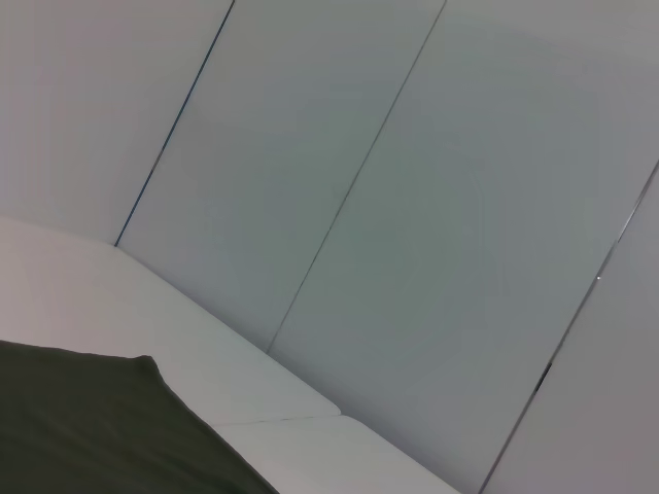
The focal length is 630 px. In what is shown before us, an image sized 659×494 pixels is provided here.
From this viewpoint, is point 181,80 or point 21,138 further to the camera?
point 181,80

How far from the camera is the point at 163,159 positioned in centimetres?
120.9

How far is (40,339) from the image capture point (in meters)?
0.645

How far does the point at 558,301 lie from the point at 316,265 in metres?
0.377

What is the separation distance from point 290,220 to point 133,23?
0.419m

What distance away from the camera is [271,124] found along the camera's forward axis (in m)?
1.119

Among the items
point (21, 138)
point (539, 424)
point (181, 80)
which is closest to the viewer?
point (539, 424)

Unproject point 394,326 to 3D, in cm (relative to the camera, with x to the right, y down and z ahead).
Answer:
(11.0, 11.6, 95.8)

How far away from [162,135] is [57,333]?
0.604 m

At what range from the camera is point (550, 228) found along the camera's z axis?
882 millimetres

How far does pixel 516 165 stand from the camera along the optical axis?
918 mm

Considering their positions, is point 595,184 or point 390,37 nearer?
point 595,184

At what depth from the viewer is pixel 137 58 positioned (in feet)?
3.565

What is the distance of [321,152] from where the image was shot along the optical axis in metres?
1.065

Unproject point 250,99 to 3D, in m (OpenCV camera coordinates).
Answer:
(-0.131, -0.277, 1.145)

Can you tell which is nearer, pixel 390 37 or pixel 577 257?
pixel 577 257

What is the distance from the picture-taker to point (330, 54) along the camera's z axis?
3.565 feet

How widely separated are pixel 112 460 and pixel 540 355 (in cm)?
59.0

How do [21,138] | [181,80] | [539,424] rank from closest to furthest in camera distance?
1. [539,424]
2. [21,138]
3. [181,80]

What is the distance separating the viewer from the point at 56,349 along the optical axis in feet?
2.067

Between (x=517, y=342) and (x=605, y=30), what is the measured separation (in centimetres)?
45.7

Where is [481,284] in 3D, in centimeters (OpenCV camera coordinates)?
(23.0, 4.8, 91.1)

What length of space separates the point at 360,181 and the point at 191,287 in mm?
370
